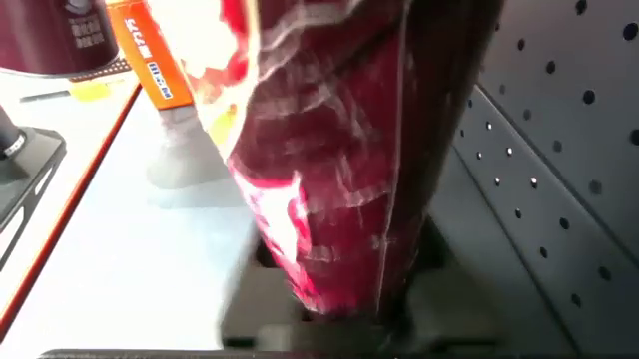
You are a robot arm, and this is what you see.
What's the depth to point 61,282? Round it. ~20 centimetres
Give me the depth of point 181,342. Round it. ~17 centimetres
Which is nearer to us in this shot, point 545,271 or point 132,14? point 545,271
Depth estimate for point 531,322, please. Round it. ~15 centimetres
